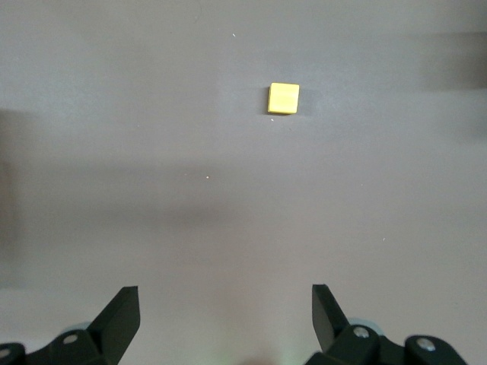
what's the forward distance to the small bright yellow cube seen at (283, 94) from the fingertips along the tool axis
37.4 cm

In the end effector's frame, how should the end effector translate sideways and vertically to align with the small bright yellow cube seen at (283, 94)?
8.1 cm to the right and 17.4 cm up

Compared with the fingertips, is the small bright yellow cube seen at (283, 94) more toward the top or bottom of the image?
top

